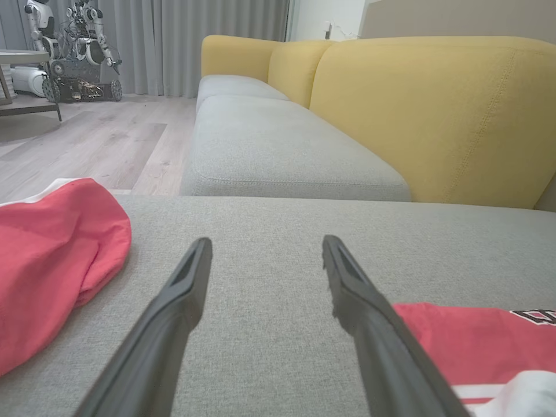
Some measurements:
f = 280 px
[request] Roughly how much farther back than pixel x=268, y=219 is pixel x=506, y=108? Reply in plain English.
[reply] The depth gap between pixel x=268, y=219 and the farther pixel x=506, y=108 is 211 mm.
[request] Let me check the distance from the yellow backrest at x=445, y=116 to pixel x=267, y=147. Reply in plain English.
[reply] As the crow flies, the yellow backrest at x=445, y=116 to pixel x=267, y=147 is 431 mm.
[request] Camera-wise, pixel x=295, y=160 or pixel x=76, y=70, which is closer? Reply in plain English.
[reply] Of pixel x=295, y=160 and pixel x=76, y=70, nearest the camera position is pixel x=295, y=160.
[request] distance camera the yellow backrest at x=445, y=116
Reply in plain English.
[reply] Judging by eye, the yellow backrest at x=445, y=116 is 690 mm from the camera.
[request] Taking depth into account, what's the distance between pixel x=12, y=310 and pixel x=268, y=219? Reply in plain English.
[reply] The segment joining pixel x=12, y=310 and pixel x=268, y=219 has a length of 275 mm.
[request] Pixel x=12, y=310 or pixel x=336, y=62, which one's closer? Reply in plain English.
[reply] Between pixel x=336, y=62 and pixel x=12, y=310, the one that comes first in depth is pixel x=12, y=310.
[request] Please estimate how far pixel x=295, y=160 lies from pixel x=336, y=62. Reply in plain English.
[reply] The straight-line distance between pixel x=295, y=160 and pixel x=336, y=62 is 843 mm.
